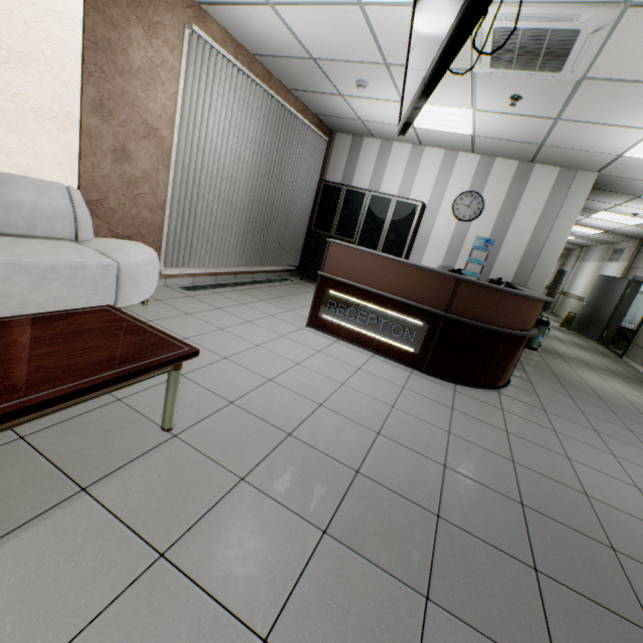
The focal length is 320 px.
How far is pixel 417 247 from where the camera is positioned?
6.84 meters

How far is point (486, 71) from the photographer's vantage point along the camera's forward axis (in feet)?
10.9

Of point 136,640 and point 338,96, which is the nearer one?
point 136,640

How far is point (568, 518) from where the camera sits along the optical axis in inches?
81.7

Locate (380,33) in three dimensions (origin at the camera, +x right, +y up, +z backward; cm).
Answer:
(60, 292, -326)

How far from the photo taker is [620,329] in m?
9.96

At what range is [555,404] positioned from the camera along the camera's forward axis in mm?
3996

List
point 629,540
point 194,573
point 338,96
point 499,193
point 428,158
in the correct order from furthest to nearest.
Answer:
point 428,158 → point 499,193 → point 338,96 → point 629,540 → point 194,573

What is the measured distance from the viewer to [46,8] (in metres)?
2.58

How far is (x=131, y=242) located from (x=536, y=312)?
15.4ft

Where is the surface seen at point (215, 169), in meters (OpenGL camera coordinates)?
(-1.47, 2.11, -4.46)

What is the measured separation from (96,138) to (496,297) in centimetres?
441

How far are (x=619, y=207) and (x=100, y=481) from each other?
32.6 feet

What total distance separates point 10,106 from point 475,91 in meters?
4.70

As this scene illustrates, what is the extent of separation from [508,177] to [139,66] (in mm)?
5980

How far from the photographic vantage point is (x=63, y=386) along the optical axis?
1.25 meters

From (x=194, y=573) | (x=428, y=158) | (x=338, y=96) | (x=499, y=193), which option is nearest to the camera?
(x=194, y=573)

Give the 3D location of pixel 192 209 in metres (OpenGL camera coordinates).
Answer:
(-1.76, 1.52, -4.38)

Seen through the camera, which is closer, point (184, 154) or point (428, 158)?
point (184, 154)

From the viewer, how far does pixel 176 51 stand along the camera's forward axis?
3588 mm

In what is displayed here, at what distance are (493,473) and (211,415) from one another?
80.6 inches

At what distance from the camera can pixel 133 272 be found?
10.1 ft

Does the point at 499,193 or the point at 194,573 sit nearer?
the point at 194,573
